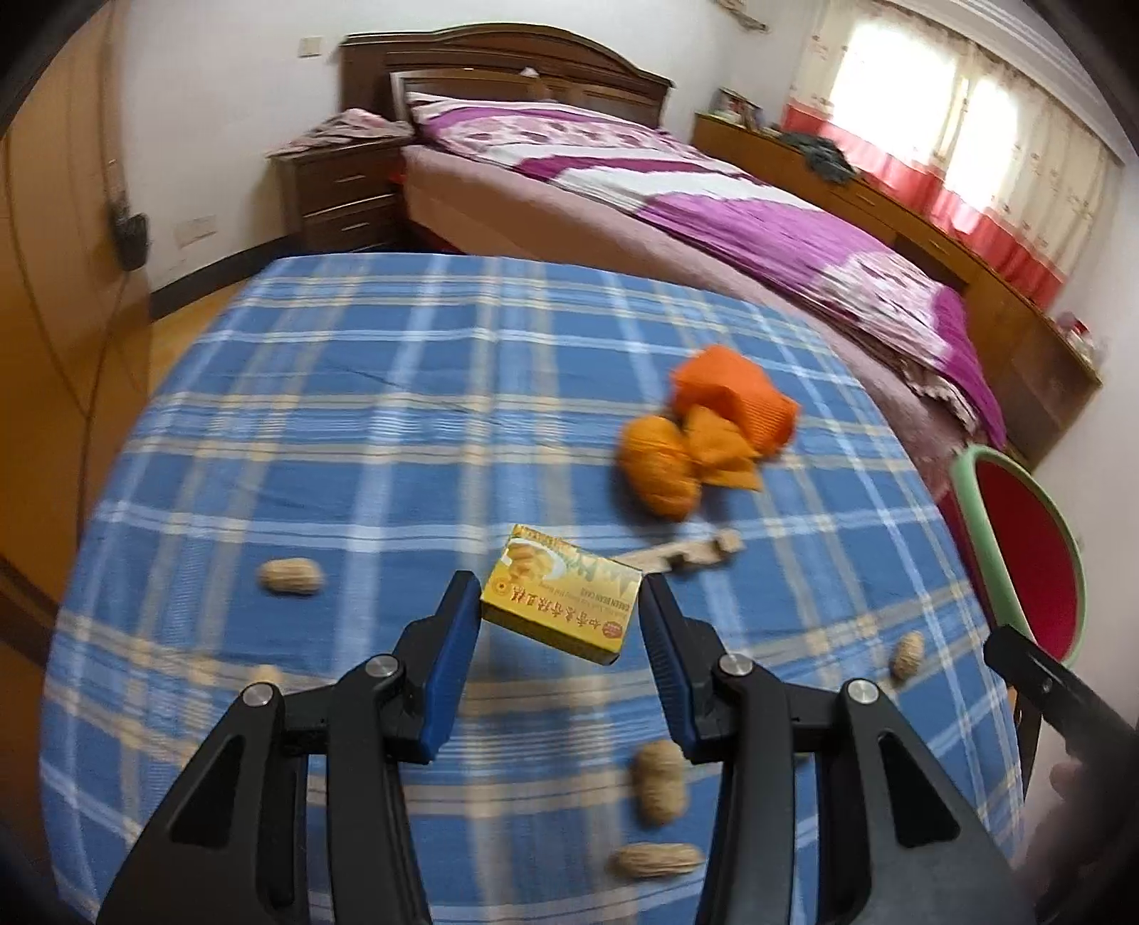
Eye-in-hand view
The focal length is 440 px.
**Set the gripper width for the yellow box located at (563, 602): how wide is it? Reply in plain English.**
I'd say 3.9 cm.

**which one closer to camera, the bench located at (357, 399) or the yellow box located at (563, 602)? Reply in plain English.**
The yellow box is closest.

**Measure the straight-line distance from the bench located at (357, 399) to the yellow box located at (563, 602). Reply in plain English.**
Best guess: 17.3 cm.

